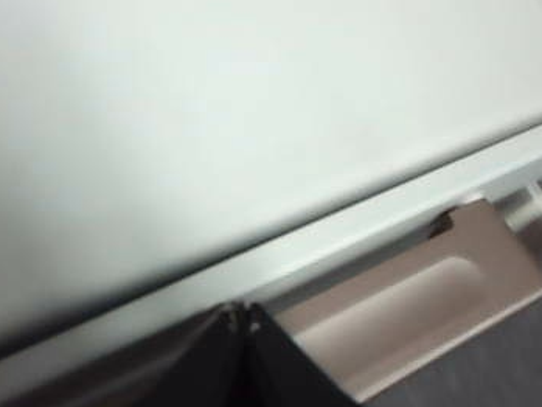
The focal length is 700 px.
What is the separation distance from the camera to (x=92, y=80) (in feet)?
0.430

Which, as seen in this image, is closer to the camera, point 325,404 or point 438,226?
point 325,404

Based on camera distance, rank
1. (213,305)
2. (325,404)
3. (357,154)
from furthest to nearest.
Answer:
(357,154) → (213,305) → (325,404)

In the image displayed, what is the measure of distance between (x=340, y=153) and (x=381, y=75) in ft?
0.074

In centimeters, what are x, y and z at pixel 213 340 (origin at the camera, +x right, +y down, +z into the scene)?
(-0.9, 2.2, 11.3)

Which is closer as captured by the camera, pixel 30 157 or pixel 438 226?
pixel 30 157

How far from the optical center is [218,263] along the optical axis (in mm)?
119

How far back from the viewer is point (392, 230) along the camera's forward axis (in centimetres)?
13.6

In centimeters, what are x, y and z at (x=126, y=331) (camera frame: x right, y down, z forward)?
(-2.2, 2.0, 10.9)

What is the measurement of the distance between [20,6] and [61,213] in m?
0.046

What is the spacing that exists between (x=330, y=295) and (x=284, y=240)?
0.052 feet

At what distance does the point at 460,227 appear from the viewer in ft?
0.475

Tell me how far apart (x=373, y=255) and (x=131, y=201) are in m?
0.053

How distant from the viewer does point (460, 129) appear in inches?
5.72

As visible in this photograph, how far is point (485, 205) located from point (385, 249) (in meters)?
0.022

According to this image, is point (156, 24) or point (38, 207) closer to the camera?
point (38, 207)

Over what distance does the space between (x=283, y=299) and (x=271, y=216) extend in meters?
0.019

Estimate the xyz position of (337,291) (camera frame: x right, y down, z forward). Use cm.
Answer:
(1.2, 1.6, 13.3)

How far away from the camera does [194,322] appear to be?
0.117m

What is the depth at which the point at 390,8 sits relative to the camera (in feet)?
0.516

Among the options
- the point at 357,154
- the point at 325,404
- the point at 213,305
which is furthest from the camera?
the point at 357,154

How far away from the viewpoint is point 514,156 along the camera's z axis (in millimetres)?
147

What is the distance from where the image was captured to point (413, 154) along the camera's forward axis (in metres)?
0.140
